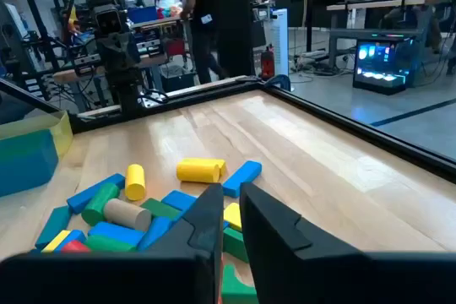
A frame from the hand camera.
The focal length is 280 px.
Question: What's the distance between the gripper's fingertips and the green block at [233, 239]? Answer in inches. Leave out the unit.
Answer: 7.3

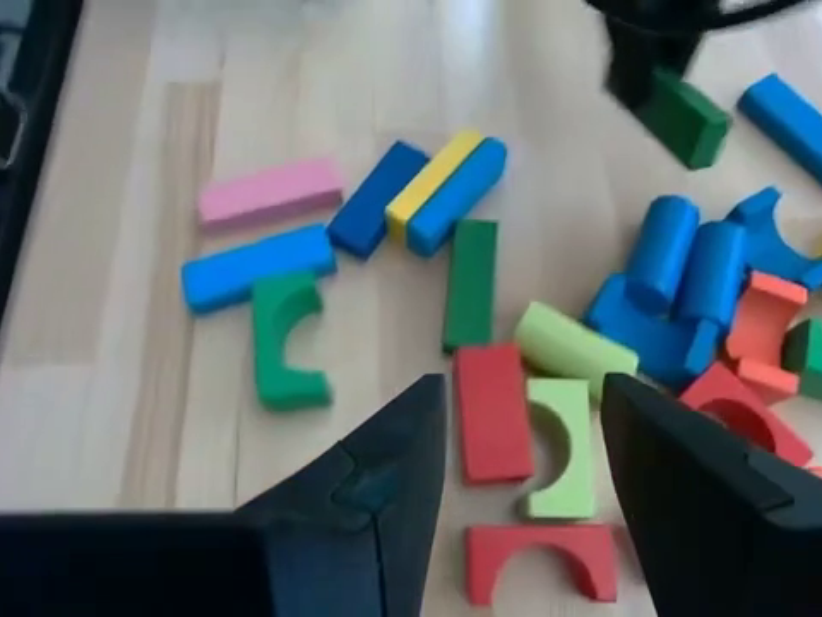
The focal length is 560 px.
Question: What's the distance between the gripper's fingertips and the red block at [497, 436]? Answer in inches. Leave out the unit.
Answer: 5.5

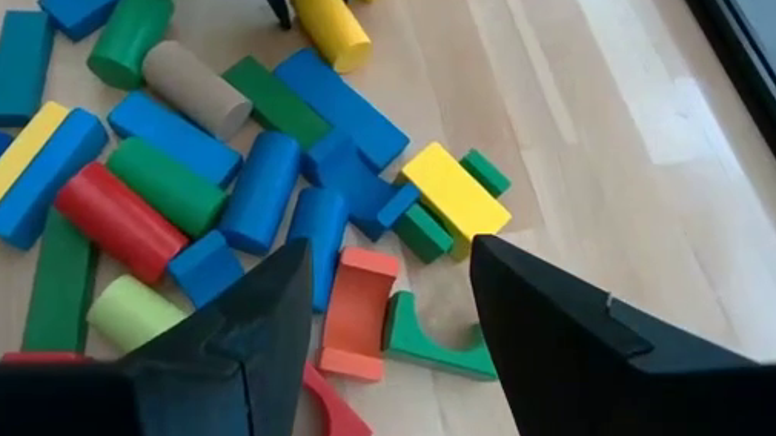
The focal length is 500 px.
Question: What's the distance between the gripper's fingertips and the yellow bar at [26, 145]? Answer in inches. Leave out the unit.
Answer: 9.0

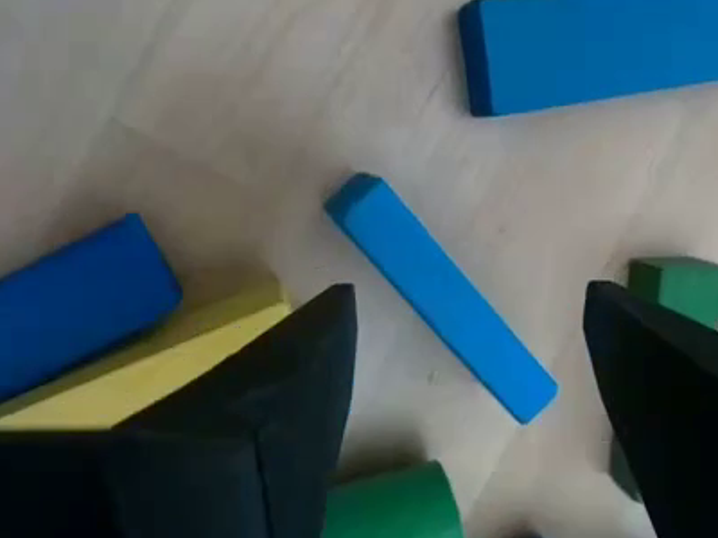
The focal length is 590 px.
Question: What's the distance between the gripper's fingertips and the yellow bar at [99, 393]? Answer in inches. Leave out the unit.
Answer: 3.2

